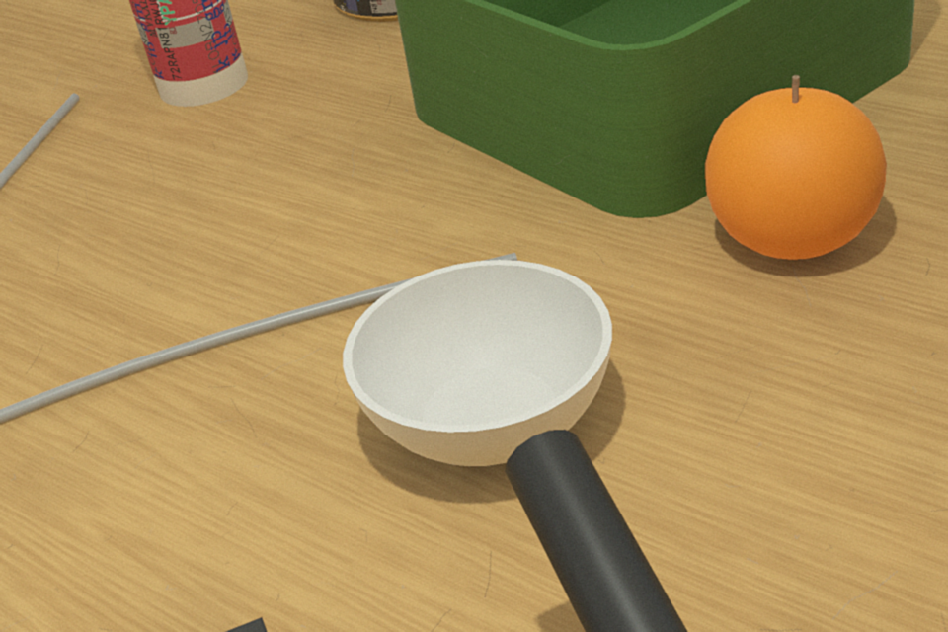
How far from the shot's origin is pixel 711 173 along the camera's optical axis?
1.586 feet

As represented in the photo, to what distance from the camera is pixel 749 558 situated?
1.252ft

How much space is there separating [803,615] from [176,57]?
45.3 centimetres

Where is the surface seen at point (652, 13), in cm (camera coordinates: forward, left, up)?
(68.7, -9.7, 16.5)

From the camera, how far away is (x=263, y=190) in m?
0.600

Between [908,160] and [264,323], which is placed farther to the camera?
[908,160]

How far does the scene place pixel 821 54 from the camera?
555 mm

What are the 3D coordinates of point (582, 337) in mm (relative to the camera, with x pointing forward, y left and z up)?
(444, -38, -7)

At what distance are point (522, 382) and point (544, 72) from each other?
5.77 inches

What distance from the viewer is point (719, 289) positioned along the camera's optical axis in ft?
1.603

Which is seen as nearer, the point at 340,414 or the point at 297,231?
the point at 340,414

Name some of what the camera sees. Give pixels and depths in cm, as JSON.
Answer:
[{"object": "bowl", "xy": [479, 358], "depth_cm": 46.5}]

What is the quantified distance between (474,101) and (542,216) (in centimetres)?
7.2

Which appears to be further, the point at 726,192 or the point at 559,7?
the point at 559,7

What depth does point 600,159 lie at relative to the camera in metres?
0.527

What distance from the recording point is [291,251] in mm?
553

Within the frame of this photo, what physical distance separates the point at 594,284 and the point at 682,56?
9.6 cm

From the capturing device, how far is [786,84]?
1.795 ft
